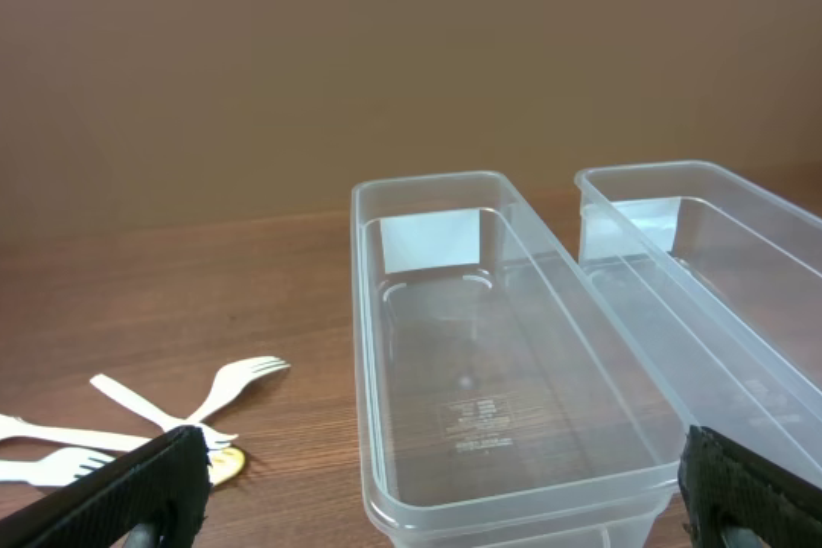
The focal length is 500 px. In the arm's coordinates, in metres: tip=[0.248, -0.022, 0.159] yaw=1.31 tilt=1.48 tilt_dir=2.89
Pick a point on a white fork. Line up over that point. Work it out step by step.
White fork: pixel (69, 463)
Going straight down, the gripper lands: below the picture
Offset right in the picture: about -0.228 m
Offset up in the picture: about 0.124 m
Picture right, in the arm's axes = (cos(yaw), sin(yaw)) = (cos(1.31), sin(1.31)) = (0.258, 0.966)
Picture up, in the arm's axes = (-sin(yaw), cos(yaw)) = (-0.966, 0.258)
Move = offset right * picture right + offset up * picture up = -0.228 * (0.258, 0.966) + 0.124 * (-0.966, 0.258) = (-0.179, -0.188) m
Goal = tip + move = (0.248, -0.022) + (-0.179, -0.188) = (0.069, -0.210) m
Length of the move = sqrt((-0.179)^2 + (-0.188)^2) = 0.260 m
Already lined up (within 0.02 m)? 0.260 >= 0.02, so no
